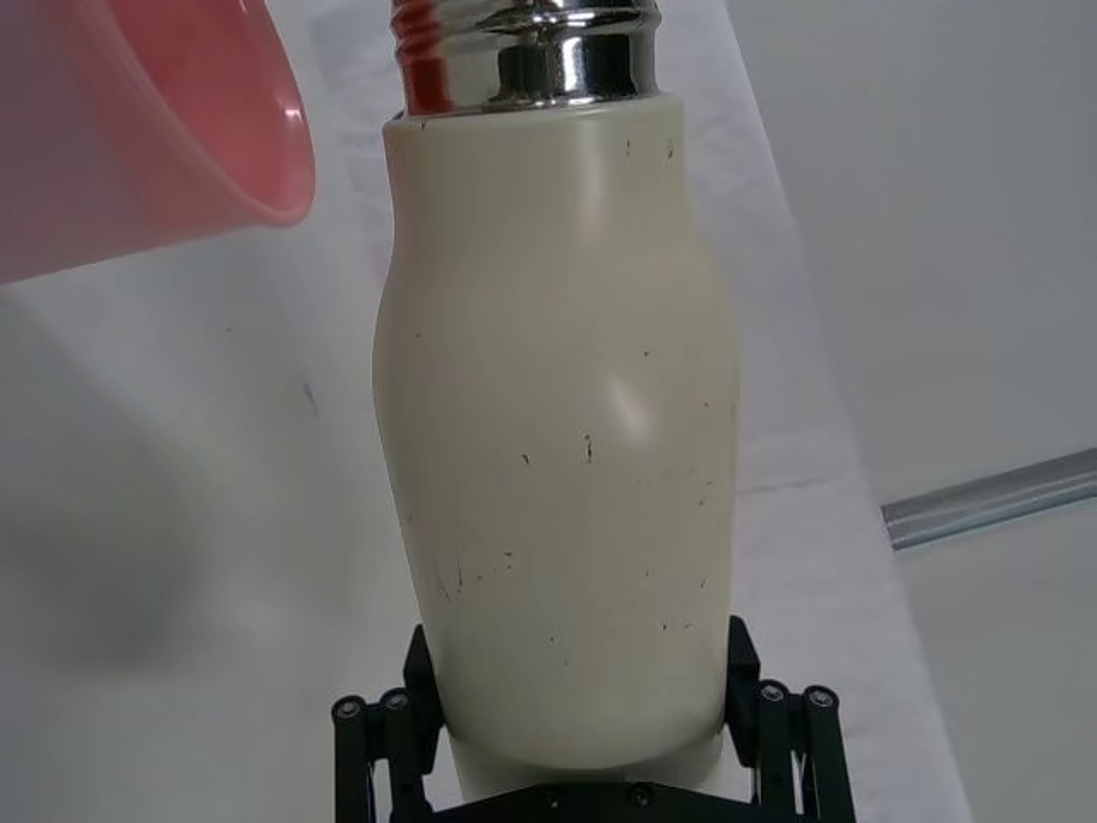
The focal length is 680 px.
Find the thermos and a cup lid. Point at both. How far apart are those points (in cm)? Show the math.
Thermos: at (556, 412), depth ~ 10.3 cm
Cup lid: at (137, 127), depth ~ 8.4 cm
Gap in the image plane ~ 6.3 cm
Depth gap = 10.3 - 8.4 = 1.9 cm
Distance = sqrt(gap in the image plane**2 + depth gap**2) = sqrt(6.3**2 + 1.9**2) = 6.6 cm
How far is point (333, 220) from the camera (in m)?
0.413
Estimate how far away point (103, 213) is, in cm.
9.7
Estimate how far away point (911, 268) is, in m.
0.660
